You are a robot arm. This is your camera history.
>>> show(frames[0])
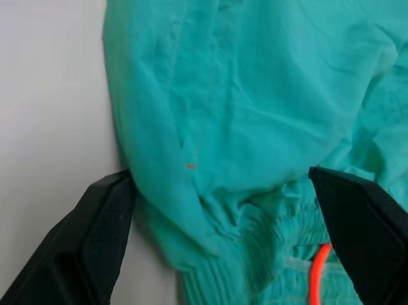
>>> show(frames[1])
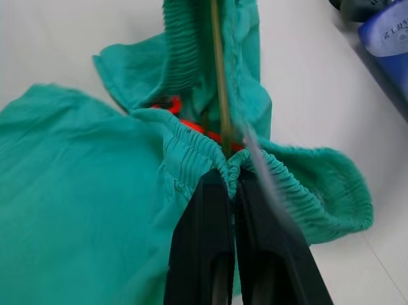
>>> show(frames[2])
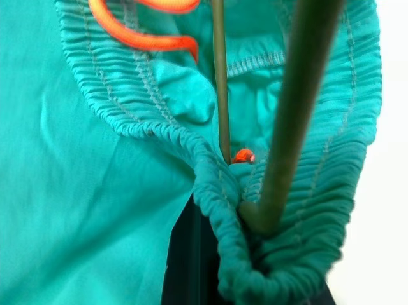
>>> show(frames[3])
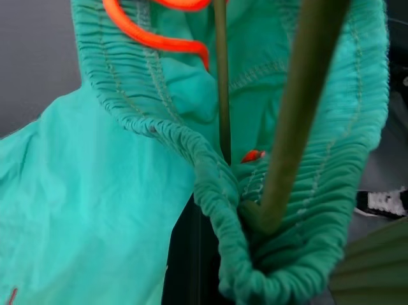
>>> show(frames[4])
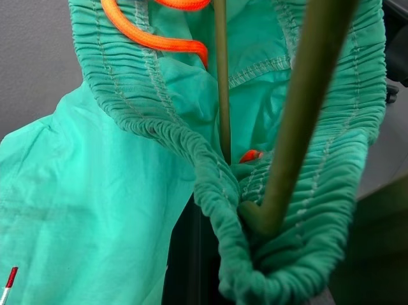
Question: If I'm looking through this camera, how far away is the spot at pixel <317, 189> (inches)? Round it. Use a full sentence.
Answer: In this image, the depth of the spot at pixel <317, 189> is roughly 3 inches.

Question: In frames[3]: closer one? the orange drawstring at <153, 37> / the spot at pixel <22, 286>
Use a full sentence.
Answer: Of the orange drawstring at <153, 37> and the spot at pixel <22, 286>, the one in front from the camera's view is the orange drawstring at <153, 37>.

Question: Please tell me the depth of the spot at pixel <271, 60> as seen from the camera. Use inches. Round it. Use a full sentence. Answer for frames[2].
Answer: Relative to the camera, the spot at pixel <271, 60> sits at a depth of 5 inches.

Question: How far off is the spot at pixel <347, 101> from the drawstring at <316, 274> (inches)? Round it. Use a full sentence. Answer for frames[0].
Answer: The real-world distance between the drawstring at <316, 274> and the spot at pixel <347, 101> is approximately 4 inches.

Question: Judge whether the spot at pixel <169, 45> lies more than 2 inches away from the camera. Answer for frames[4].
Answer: yes

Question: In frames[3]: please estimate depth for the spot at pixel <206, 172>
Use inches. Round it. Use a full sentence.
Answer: The scene depth at the spot at pixel <206, 172> is 3 inches.

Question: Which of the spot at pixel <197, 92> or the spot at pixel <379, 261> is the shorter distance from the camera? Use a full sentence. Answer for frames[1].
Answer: Measured from the camera, the closer of the spot at pixel <197, 92> and the spot at pixel <379, 261> is the spot at pixel <197, 92>.

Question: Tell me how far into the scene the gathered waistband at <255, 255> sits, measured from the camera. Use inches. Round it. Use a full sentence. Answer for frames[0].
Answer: The distance between the lens and the gathered waistband at <255, 255> is 4 inches.

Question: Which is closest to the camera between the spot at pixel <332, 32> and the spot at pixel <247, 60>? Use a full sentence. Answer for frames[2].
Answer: The nearer to the camera, of the spot at pixel <332, 32> and the spot at pixel <247, 60>, is the spot at pixel <332, 32>.

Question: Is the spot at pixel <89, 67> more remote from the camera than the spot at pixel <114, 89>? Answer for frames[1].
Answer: yes

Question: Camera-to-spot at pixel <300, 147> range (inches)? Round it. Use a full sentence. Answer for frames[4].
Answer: The camera sees the spot at pixel <300, 147> at a depth of 3 inches.

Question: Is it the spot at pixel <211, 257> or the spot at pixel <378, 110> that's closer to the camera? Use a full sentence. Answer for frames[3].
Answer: The spot at pixel <211, 257> and the spot at pixel <378, 110> differ in depth, and the closer of them is the spot at pixel <211, 257>.

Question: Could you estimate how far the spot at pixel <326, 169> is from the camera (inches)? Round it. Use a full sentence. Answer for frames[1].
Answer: The camera sees the spot at pixel <326, 169> at a depth of 4 inches.

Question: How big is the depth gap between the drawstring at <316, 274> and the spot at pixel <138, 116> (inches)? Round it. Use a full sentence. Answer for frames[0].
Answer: The depth of the drawstring at <316, 274> exceeds that of the spot at pixel <138, 116> by 2 inches.

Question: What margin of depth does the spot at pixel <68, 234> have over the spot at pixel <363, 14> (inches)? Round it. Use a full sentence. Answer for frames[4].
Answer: The depth of the spot at pixel <68, 234> exceeds that of the spot at pixel <363, 14> by 2 inches.

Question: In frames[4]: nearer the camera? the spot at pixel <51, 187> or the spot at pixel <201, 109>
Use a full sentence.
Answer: For the spot at pixel <51, 187> versus the spot at pixel <201, 109>, closer to the camera is the spot at pixel <201, 109>.

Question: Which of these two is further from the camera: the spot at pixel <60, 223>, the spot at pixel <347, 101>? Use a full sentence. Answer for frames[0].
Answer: For the spot at pixel <60, 223> versus the spot at pixel <347, 101>, the deeper object is the spot at pixel <347, 101>.

